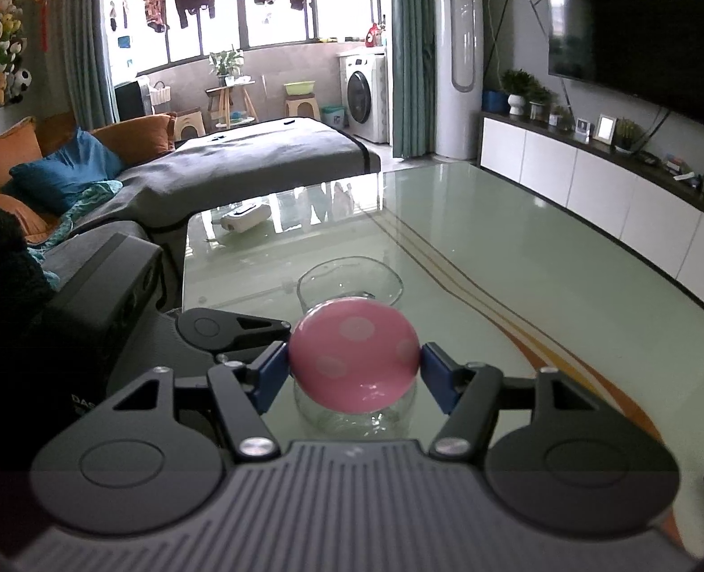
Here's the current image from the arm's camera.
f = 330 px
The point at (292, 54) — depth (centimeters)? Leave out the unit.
250

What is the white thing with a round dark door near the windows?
It is a front-loading washing machine.

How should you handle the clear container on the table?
Gently, since it may break

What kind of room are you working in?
A living room

